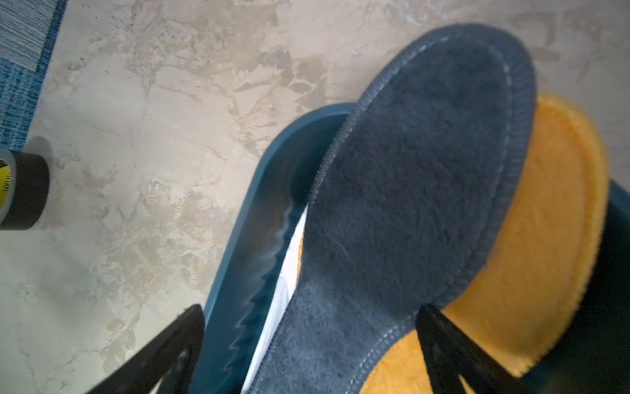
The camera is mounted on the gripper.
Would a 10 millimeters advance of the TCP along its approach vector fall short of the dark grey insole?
Yes
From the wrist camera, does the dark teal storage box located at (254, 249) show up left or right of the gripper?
Left
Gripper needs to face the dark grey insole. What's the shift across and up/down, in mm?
45 millimeters to the right; 50 millimeters up
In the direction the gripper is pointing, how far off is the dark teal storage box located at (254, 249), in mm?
50 millimeters
